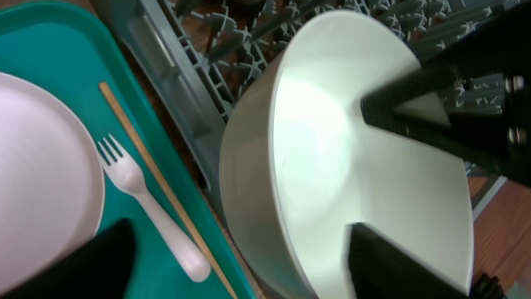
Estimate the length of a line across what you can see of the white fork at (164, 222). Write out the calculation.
True size ≈ 15.7 cm
Edge pixels: (99, 141), (207, 275)
Size in pixels = sqrt((207 - 99)^2 + (275 - 141)^2) = 172 px
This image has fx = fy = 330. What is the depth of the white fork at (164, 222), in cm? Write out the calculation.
Depth = focal length * true size / size in pixels = 330 * 15.7 / 172 = 30.1 cm
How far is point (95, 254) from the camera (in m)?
0.070
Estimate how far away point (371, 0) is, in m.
0.396
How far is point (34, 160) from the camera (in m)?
0.253
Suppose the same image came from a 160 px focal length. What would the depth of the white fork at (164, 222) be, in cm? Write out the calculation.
Depth = focal length * true size / size in pixels = 160 * 15.7 / 172 = 14.6 cm
